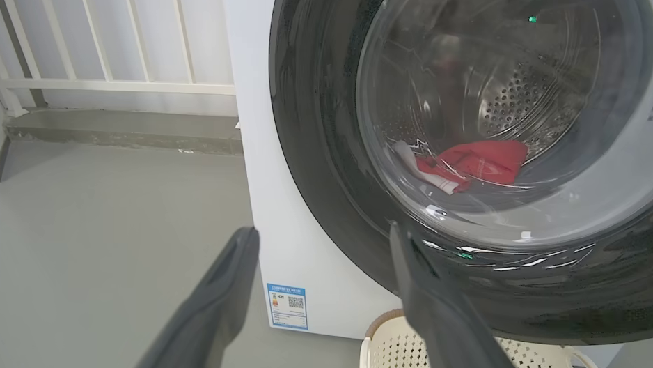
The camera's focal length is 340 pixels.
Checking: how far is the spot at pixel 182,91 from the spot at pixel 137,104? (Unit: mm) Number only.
278
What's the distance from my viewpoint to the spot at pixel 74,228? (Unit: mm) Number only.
874
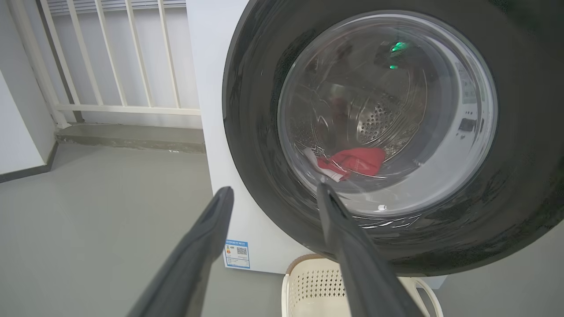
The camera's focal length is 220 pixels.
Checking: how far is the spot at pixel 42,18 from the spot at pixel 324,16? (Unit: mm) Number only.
1493
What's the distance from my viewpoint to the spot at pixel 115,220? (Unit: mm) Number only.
743
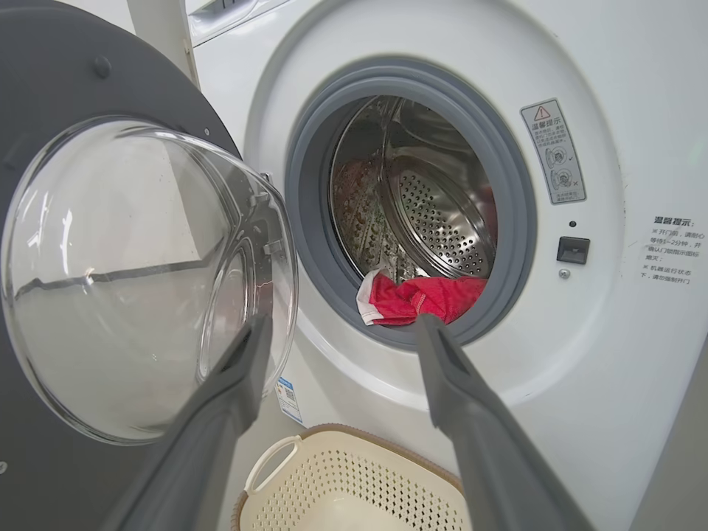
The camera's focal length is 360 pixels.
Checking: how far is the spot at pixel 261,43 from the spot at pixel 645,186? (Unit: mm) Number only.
385
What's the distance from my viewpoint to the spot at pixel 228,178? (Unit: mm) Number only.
312
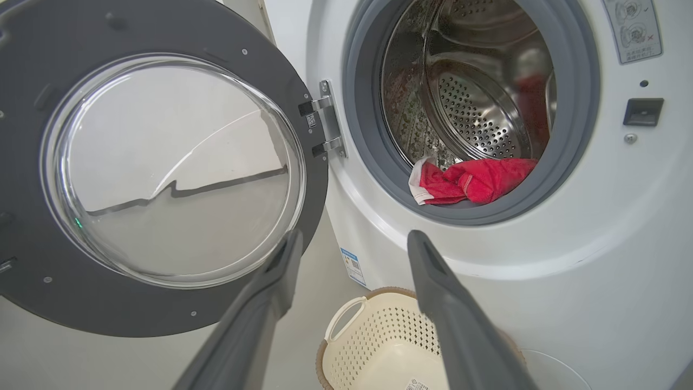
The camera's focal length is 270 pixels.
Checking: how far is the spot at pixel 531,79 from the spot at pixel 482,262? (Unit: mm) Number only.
359
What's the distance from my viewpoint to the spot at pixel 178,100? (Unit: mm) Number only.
347
